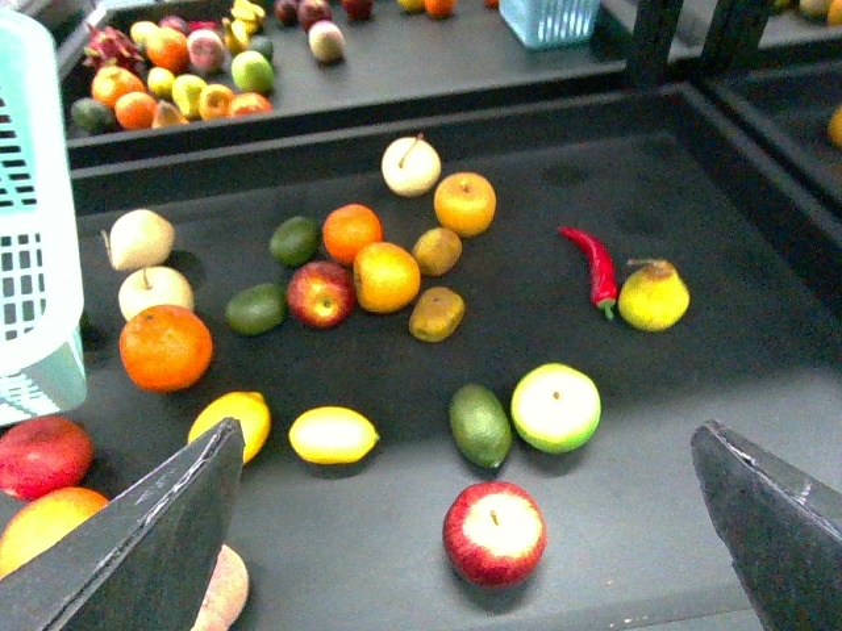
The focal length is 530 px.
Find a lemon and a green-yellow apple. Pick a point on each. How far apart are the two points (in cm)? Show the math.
Lemon: pixel (332, 435), depth ~ 49.2 cm
Green-yellow apple: pixel (555, 409), depth ~ 49.1 cm
Gap across the image ~ 21.1 cm
Depth gap = 49.2 - 49.1 = 0.1 cm
Total distance = sqrt(gap across the image**2 + depth gap**2) = sqrt(21.1**2 + 0.1**2) = 21.1 cm
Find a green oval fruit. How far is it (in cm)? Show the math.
Location: (480, 423)
Opposite edges: (463, 386), (498, 468)
Size in the image = sqrt((498 - 463)**2 + (468 - 386)**2) = 89 px
Real size ~ 8.8 cm
Distance = focal length * real size / size in the image = 530 * 8.8 / 89 = 52.4 cm
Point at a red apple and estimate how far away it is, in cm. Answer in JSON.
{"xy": [494, 533], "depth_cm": 40.0}
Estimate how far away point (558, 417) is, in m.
0.49
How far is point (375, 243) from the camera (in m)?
0.64
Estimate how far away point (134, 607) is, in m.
0.07
